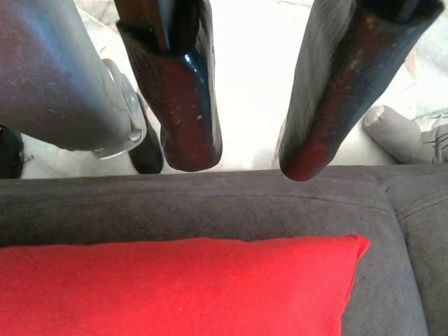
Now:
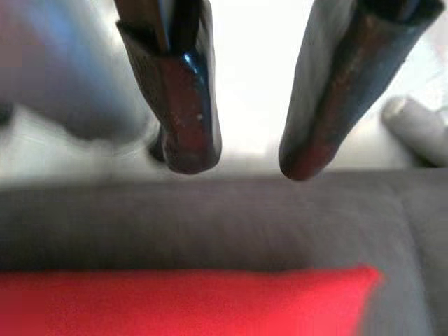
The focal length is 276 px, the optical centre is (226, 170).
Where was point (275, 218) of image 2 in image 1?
[274, 192]
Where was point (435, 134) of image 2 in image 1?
[412, 141]
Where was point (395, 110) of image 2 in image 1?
[374, 119]
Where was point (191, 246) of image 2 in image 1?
[193, 216]
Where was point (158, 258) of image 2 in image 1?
[161, 226]
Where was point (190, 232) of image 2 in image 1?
[192, 203]
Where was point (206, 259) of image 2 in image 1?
[209, 227]
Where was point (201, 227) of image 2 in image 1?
[203, 199]
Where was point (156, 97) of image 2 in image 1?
on the gripper
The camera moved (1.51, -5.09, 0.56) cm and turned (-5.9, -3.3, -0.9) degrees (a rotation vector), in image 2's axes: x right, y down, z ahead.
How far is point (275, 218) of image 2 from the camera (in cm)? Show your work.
Match in image 1: (274, 192)
Lens distortion: small
With the camera's turn undone = (274, 192) rotated by (5.9, 3.3, 0.9) degrees = (290, 164)
Parallax in y = 164 − 218 = -54 px
Pixels from centre = 164 − 170 = -6 px
Depth = (focal length × move down − pixels from centre × move ahead) / parallax = (276 × (-5.09) − (-6) × 0.56) / (-54) = (-1404.84 − (-3.36)) / (-54) = -1401.48 / (-54) = 26.0 cm
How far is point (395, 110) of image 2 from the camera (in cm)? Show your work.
Match in image 1: (374, 119)
Lens distortion: small
With the camera's turn undone = (374, 119) rotated by (5.9, 3.3, 0.9) degrees = (400, 89)
Parallax in y = 89 − 110 = -21 px
Pixels from centre = 89 − 170 = -81 px
Depth = (focal length × move down − pixels from centre × move ahead) / parallax = (276 × (-5.09) − (-81) × 0.56) / (-21) = (-1404.84 − (-45.36)) / (-21) = -1359.48 / (-21) = 64.7 cm
